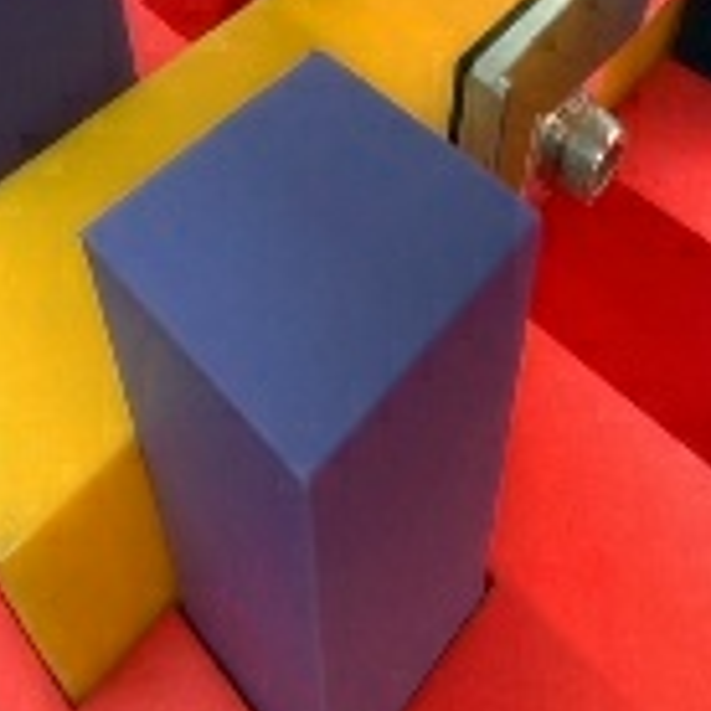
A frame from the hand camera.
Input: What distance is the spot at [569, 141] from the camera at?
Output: Around 10.9 centimetres.
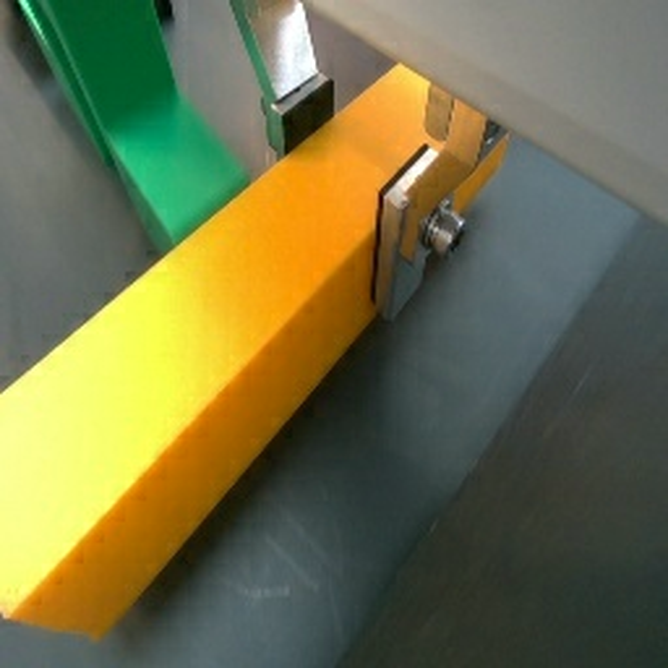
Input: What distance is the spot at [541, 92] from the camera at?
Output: Around 5.6 centimetres.
